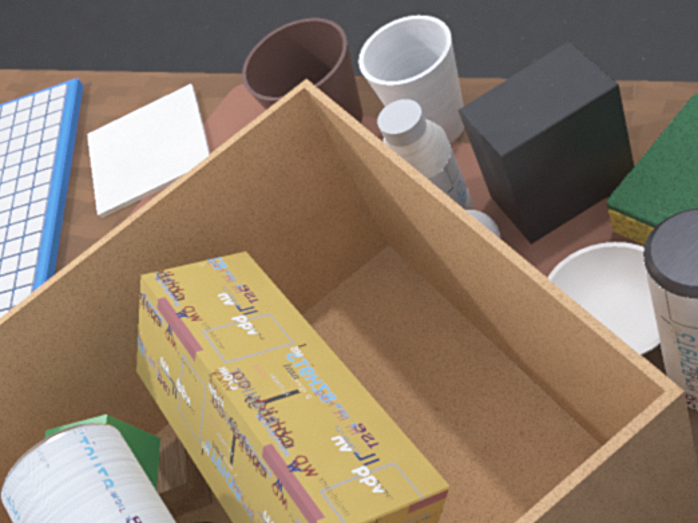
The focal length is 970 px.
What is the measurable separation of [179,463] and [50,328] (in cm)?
12.2

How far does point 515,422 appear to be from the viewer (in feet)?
1.97

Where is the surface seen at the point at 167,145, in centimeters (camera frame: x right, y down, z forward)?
(-16.1, -10.4, 86.3)

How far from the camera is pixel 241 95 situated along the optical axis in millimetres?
876

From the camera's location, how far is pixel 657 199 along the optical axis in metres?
0.62

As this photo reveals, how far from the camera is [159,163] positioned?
85.2 centimetres

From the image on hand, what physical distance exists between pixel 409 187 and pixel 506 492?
191mm

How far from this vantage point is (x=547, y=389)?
595 millimetres

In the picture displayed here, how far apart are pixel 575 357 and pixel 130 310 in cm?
28.0

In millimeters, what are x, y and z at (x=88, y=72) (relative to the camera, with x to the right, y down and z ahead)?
(-265, -192, 983)

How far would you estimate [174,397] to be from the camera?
544mm

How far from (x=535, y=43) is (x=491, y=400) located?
117.7cm

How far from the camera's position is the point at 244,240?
0.63 metres

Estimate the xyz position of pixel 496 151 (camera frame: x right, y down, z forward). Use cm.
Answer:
(9.2, -6.8, 60.7)

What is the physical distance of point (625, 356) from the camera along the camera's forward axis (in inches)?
16.42

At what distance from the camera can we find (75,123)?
3.053ft
